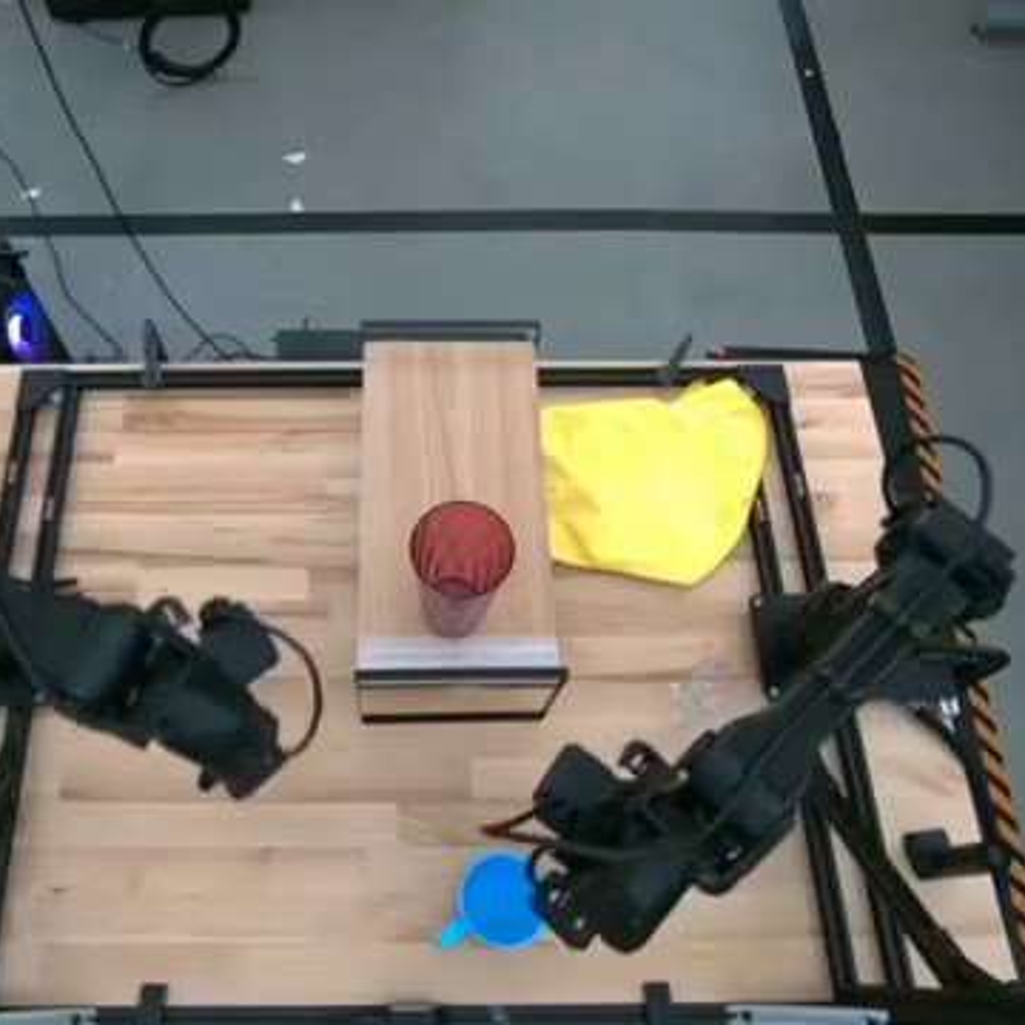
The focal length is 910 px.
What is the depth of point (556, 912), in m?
0.690
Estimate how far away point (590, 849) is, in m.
0.731
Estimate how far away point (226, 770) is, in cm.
62.3
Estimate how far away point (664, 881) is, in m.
0.598
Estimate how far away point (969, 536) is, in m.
0.659
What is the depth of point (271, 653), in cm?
72.5
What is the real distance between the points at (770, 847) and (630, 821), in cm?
11.3
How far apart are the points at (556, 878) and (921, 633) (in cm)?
32.0
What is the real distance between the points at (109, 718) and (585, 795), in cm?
36.8
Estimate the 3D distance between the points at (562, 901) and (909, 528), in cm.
37.7
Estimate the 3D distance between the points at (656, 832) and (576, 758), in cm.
11.7
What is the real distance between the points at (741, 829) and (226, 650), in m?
0.398
